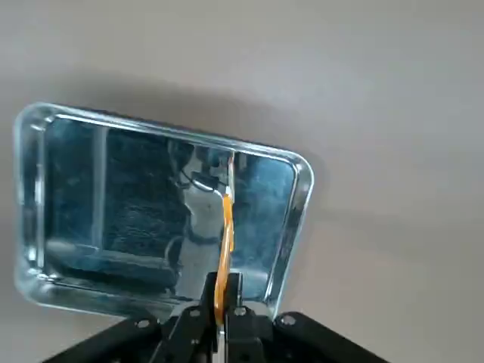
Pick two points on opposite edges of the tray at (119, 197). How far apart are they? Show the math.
Real size ≈ 27.1 cm
Edges: (17, 199), (294, 244)
Apparent size = √((294 - 17)² + (244 - 199)²) = 281 px
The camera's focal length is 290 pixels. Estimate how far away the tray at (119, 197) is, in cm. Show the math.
Distance = focal length × real size / apparent size = 290 × 27.1 / 281 = 28.0 cm
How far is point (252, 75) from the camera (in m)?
0.265
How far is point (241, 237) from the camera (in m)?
0.305
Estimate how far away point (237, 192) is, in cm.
29.1
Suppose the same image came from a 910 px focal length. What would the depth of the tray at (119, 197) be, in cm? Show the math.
Distance = focal length × real size / apparent size = 910 × 27.1 / 281 = 87.8 cm
